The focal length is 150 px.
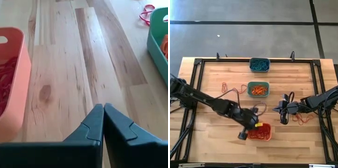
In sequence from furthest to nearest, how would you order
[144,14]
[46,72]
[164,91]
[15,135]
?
[144,14] → [46,72] → [164,91] → [15,135]

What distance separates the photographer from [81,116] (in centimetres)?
20.0

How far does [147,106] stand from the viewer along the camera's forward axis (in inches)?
8.00

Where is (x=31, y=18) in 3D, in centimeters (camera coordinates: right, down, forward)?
(-11.5, -14.4, 33.6)

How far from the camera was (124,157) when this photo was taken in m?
0.060

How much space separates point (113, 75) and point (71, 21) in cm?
16.4

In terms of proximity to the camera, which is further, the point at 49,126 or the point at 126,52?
the point at 126,52

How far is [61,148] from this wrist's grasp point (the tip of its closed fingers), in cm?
7.7

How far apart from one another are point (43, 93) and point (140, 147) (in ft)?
0.632

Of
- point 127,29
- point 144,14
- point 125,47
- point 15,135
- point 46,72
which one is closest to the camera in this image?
point 15,135

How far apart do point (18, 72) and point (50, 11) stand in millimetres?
231

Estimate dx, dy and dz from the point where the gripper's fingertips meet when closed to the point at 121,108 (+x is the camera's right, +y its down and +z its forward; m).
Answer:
(0.037, 0.014, 0.095)

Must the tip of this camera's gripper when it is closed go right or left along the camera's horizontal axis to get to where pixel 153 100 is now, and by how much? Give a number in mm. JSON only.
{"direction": "right", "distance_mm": 82}

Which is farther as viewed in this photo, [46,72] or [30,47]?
[30,47]

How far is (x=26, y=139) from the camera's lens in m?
0.186

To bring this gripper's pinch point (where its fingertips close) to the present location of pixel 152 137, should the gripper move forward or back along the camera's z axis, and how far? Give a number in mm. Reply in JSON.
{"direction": "back", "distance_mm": 49}

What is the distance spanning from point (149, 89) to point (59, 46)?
0.173 meters

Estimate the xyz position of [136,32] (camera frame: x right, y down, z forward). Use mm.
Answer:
(103, -101, 293)

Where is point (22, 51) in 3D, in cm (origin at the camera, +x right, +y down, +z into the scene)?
(-7.7, -4.1, 19.4)

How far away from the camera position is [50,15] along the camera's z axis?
0.339 m

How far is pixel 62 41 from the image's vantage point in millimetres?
287

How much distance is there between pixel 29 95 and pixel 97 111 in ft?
0.526

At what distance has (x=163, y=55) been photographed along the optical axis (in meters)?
0.201

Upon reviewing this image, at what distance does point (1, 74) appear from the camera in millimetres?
234

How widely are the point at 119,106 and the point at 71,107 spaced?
6.5 centimetres

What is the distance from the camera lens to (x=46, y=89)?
0.743 feet

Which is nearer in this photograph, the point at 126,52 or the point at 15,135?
the point at 15,135
